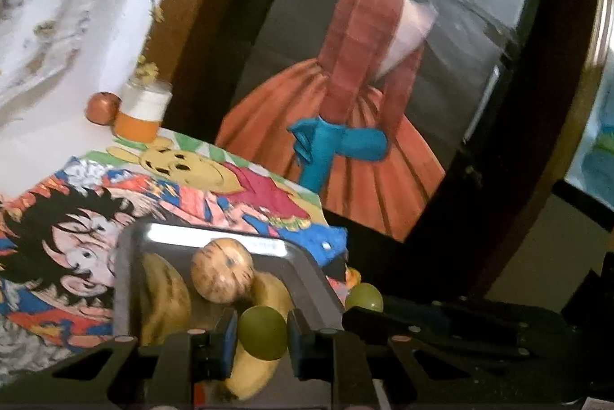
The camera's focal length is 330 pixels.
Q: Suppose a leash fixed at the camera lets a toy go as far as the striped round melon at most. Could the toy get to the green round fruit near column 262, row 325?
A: yes
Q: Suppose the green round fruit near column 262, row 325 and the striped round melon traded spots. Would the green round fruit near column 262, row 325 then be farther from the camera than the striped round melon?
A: yes
